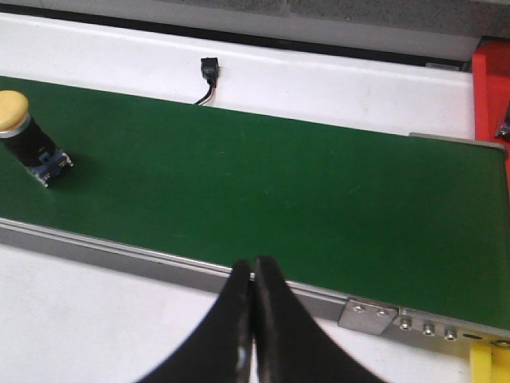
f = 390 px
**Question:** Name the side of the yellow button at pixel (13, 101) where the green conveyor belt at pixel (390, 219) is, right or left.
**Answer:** right

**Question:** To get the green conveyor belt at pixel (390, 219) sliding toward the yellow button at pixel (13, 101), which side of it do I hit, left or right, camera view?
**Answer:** right

